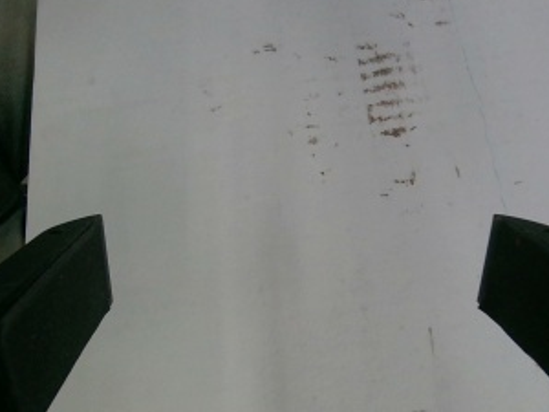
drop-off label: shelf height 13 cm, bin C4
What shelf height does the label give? 13 cm
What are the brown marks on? The brown marks are on the pale, whitish surface.
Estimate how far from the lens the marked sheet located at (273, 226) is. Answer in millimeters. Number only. 246
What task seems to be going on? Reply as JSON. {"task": "unclear", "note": "open gripper facing a pale surface, holding nothing"}
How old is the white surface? Can't tell from the photo.
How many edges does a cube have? A cube has 12 edges.
